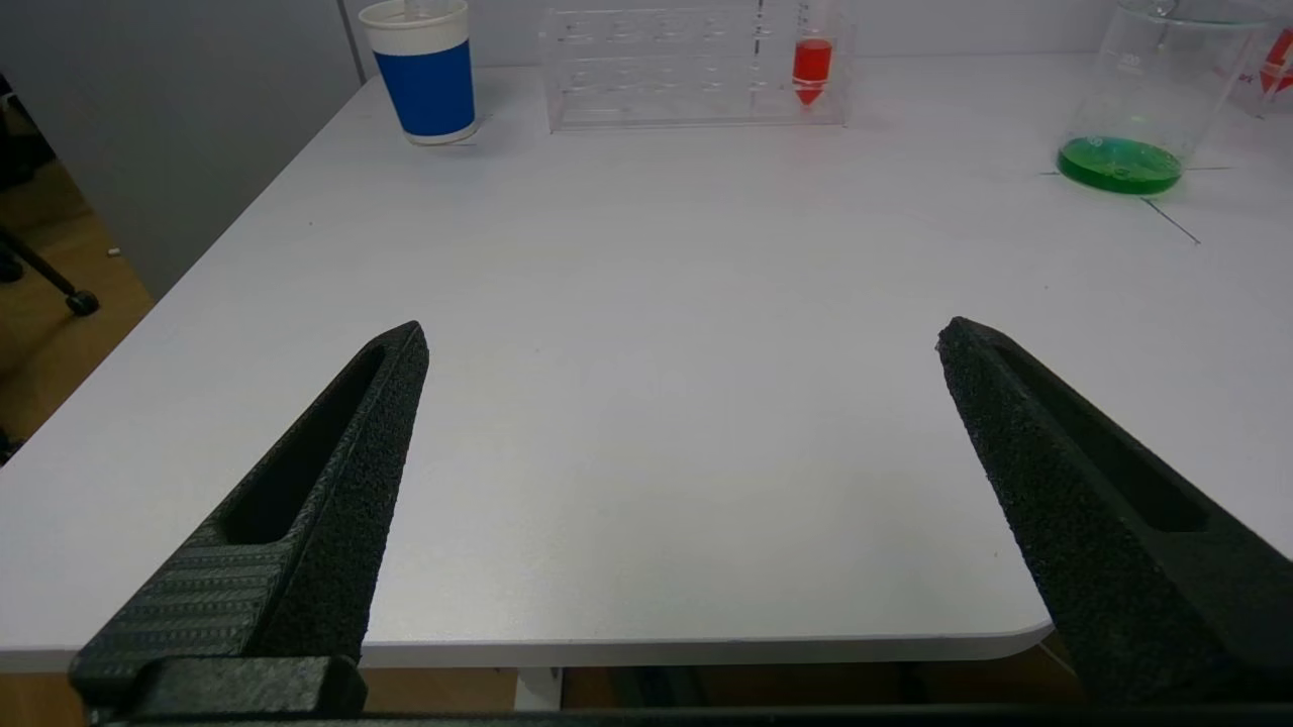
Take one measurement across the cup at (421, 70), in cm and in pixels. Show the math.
Real size ≈ 6.6 cm
Edges: (382, 74), (470, 67)
Size in pixels = √((470 - 382)² + (74 - 67)²) = 88 px
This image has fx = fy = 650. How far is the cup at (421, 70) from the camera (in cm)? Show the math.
Depth = focal length · real size / size in pixels = 650 · 6.6 / 88 = 48.8 cm
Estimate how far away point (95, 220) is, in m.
2.244
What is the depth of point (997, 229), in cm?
40.2
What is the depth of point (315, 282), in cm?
38.4
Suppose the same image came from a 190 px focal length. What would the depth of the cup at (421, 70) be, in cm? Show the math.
Depth = focal length · real size / size in pixels = 190 · 6.6 / 88 = 14.2 cm
